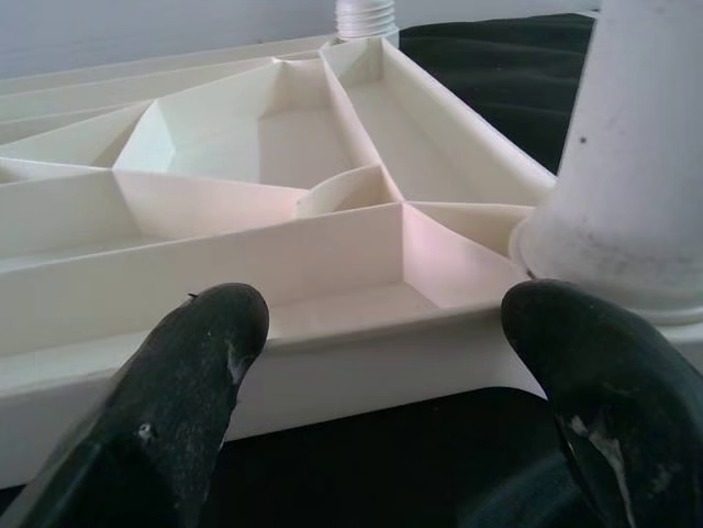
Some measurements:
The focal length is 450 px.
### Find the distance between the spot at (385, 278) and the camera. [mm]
Estimated at 144 mm.

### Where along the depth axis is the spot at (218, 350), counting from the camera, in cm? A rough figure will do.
About 7 cm from the camera.

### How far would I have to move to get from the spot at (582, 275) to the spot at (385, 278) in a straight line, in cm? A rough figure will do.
approx 6 cm

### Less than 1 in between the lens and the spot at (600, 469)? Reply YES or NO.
NO.

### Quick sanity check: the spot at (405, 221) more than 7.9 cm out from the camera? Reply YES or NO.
YES.

